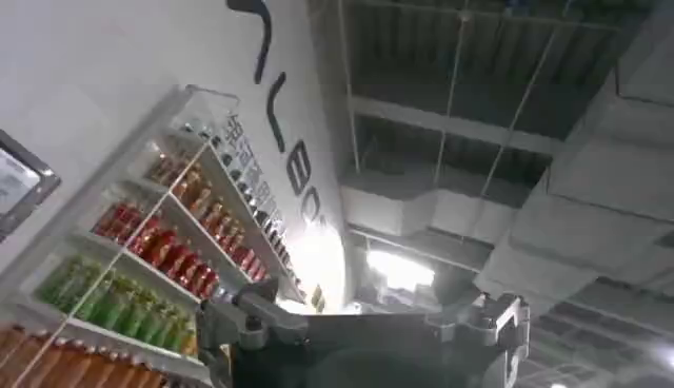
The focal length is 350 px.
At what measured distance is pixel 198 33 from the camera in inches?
76.98

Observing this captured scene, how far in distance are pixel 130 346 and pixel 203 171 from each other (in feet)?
3.205

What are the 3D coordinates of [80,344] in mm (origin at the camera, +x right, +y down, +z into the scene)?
(-1149, 630, 1520)

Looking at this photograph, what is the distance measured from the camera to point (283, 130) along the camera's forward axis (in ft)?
10.534

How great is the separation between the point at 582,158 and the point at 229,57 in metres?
2.890

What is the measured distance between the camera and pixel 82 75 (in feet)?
4.780

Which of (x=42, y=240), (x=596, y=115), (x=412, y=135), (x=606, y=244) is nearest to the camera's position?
(x=42, y=240)

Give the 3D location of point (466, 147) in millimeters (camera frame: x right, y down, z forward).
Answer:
(1693, -728, 4723)

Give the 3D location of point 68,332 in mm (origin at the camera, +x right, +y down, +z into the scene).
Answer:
(-1130, 545, 1431)

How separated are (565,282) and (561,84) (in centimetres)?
255.7

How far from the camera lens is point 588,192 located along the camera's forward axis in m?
3.183

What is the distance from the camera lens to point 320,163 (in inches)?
169.85

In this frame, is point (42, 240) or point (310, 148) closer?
point (42, 240)

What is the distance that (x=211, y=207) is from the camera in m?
2.007

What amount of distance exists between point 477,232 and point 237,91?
423.4cm

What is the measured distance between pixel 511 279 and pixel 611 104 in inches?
134.82

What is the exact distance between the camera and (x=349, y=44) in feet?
12.489

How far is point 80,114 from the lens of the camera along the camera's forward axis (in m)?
1.494

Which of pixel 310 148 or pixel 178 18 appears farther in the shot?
pixel 310 148

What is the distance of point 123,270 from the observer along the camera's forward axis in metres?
1.621

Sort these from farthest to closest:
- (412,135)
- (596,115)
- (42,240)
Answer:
(412,135)
(596,115)
(42,240)

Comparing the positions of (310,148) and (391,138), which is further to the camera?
(391,138)

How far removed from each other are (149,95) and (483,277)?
5.341 meters
